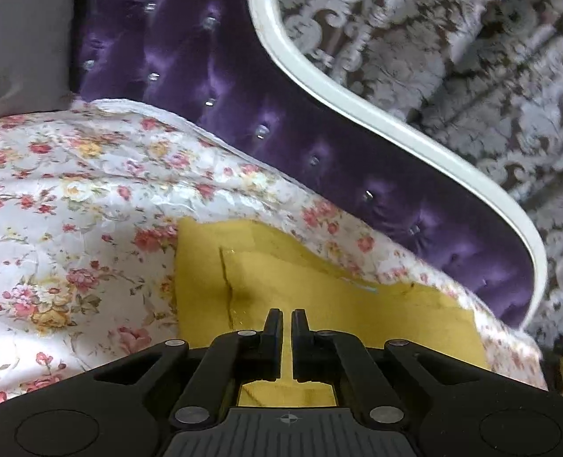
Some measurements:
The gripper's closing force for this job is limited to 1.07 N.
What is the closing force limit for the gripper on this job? The gripper's closing force is limited to 1.07 N.
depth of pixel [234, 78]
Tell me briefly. About 45.1 cm from the camera.
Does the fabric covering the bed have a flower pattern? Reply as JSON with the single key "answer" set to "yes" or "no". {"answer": "yes"}
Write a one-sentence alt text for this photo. A black gripper faces a yellow garment laid on a floral bed with a purple tufted headboard.
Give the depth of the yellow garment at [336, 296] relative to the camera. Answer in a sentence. It's roughly 32.2 cm from the lens.
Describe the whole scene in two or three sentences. A yellow garment lies on a bed covered with white fabric printed with pink, red and yellow flowers. Behind it is a purple tufted headboard with a curved white frame, set against a wall with a grey and silver ornate pattern. The black jaws of a gripper reach in from the bottom of the view.
